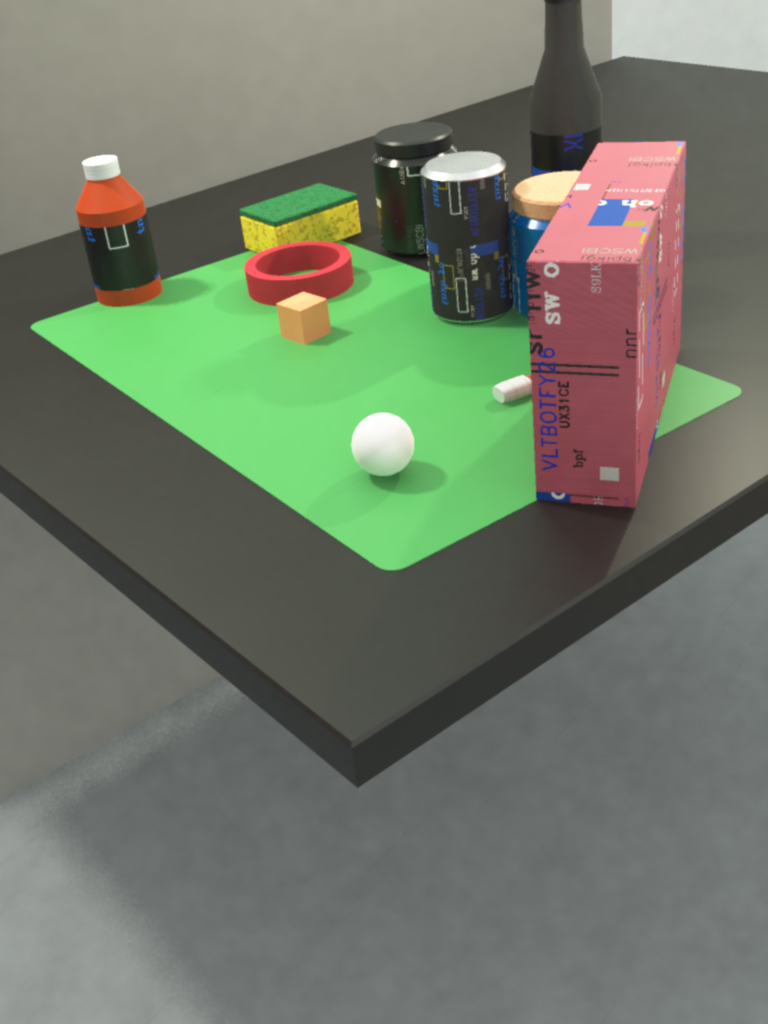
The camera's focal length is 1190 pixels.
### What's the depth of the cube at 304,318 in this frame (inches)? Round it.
37 in

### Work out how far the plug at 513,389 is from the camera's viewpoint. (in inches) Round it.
32 in

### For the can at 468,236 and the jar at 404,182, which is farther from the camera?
The jar

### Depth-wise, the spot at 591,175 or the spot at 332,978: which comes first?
The spot at 591,175

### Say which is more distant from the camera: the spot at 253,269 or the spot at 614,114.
The spot at 614,114

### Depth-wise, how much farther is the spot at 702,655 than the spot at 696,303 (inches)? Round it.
27 in

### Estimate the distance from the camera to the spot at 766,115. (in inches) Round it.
54 in

